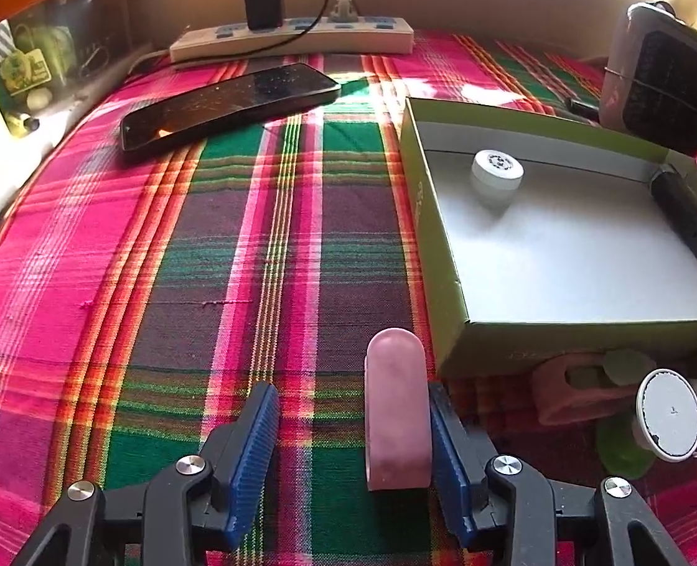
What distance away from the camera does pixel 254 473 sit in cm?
8.6

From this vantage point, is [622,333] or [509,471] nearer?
[509,471]

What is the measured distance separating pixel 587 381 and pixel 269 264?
5.22 inches

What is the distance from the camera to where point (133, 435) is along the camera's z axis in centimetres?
11.4

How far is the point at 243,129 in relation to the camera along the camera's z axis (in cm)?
23.2

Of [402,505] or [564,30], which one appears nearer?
[402,505]

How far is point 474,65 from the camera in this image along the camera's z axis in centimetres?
33.7

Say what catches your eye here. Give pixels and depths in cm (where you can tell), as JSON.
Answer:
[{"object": "white round disc", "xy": [669, 414]}, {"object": "white floor", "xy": [597, 257], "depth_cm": 16.8}, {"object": "black smartphone", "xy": [229, 109], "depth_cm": 23.1}, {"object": "pink rounded oblong block", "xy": [397, 411], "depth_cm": 10.3}, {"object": "small white round jar", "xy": [497, 175], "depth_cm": 17.3}, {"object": "white power strip", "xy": [353, 39], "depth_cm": 32.7}]

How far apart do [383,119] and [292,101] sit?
0.06m

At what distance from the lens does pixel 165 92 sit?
29.1 centimetres

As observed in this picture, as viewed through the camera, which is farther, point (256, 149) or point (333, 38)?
point (333, 38)

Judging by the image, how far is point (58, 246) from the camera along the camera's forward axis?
171 mm

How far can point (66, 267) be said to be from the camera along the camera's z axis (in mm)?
161

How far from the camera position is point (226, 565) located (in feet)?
0.30

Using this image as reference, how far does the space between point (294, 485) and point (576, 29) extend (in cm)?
63.5

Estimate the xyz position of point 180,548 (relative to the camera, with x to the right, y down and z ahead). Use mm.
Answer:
(-30, 47, 51)

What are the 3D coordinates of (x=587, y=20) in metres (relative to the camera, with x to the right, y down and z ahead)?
(0.351, -0.390, 0.384)

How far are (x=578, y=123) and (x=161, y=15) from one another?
54.5 cm
